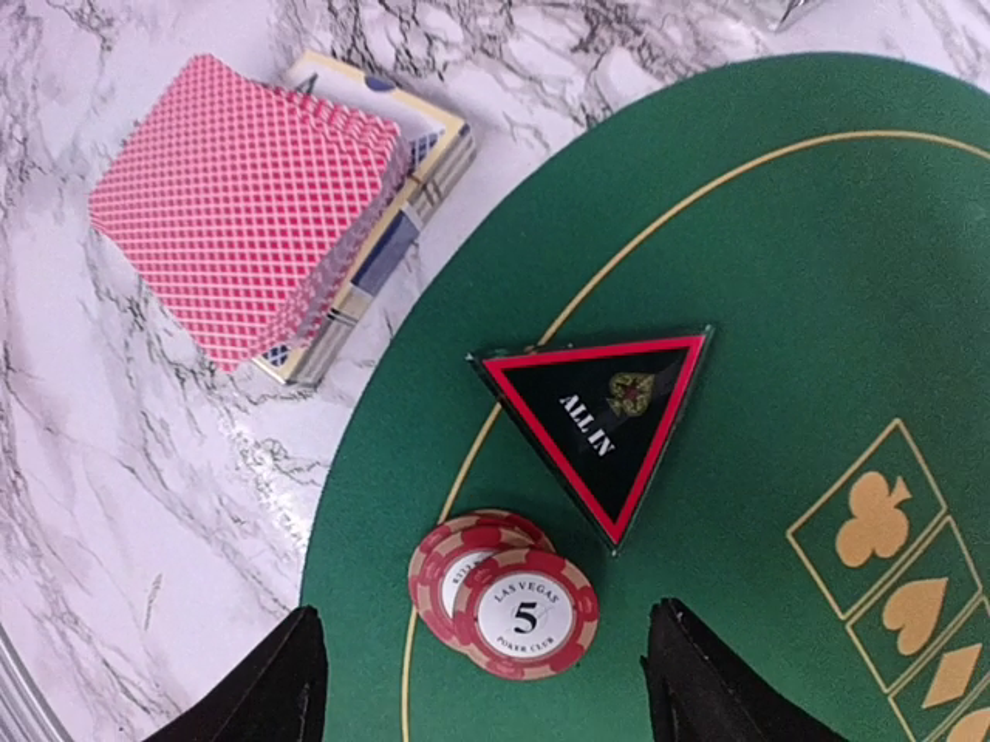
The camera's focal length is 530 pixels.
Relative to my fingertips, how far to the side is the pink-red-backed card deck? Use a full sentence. Laterally, the pink-red-backed card deck lies away from the gripper tips by 64 millimetres left.
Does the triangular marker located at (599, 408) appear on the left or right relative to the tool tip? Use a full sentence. With respect to the fingers, the triangular marker located at (599, 408) is located on the right.
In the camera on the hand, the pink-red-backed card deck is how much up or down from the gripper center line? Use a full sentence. On the wrist cam picture, the pink-red-backed card deck is away from where the fingers aim, vertically, by 72 millimetres up.
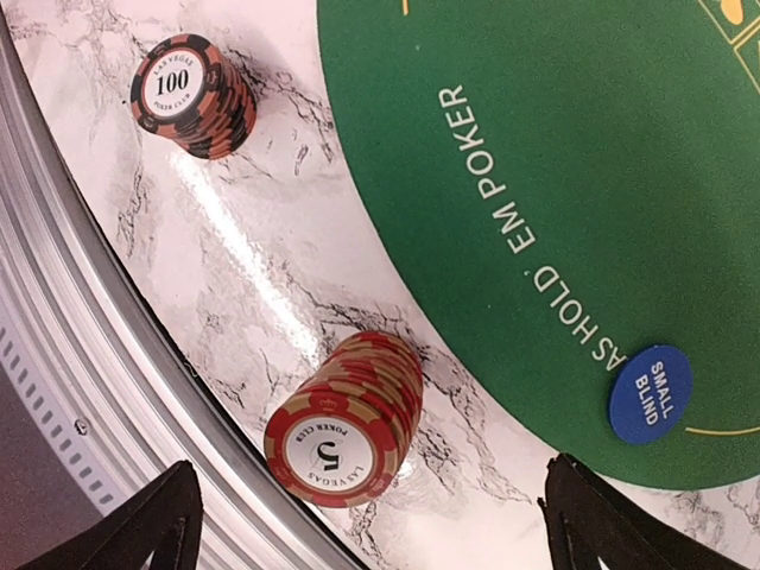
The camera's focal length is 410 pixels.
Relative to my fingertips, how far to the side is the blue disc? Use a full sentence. Laterally, the blue disc lies away from the gripper tips by 127 millimetres right.
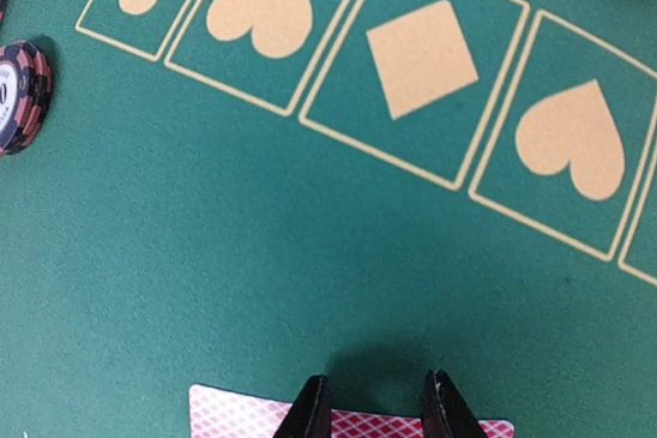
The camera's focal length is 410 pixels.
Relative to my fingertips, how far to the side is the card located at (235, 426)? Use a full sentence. Laterally, the card located at (235, 426) lies away from the gripper tips by 39 millimetres left.
